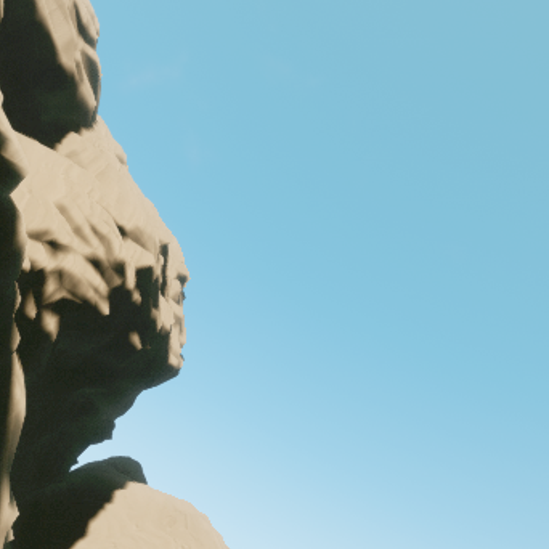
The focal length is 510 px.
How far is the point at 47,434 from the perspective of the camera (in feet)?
118

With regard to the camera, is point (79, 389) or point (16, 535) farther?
point (79, 389)

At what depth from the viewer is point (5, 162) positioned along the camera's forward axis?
792 inches

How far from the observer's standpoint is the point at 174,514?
37.2m

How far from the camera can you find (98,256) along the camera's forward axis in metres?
32.8

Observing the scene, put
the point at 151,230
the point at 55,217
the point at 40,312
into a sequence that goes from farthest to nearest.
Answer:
the point at 151,230, the point at 55,217, the point at 40,312

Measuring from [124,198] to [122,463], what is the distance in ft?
94.6

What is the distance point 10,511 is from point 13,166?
54.2 feet

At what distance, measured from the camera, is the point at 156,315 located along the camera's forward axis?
42872 millimetres

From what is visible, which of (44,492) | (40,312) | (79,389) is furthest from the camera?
(79,389)

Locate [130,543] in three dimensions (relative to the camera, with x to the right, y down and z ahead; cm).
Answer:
(-931, 1714, 3170)

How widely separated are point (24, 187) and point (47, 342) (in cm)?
952

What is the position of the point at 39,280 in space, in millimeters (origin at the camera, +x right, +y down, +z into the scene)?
(-13164, 338, 27475)

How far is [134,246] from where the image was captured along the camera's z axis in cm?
3937

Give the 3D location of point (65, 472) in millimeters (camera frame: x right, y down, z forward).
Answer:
(-16693, 15655, 38938)

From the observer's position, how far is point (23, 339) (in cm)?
2669

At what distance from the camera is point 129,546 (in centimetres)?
3136

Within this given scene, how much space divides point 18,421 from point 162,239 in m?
27.0

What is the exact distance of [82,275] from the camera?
30.9 meters

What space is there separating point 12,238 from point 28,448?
19430 mm

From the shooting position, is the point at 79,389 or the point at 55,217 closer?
the point at 55,217

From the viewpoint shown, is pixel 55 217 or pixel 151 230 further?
pixel 151 230

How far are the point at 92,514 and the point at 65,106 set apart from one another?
3309 centimetres
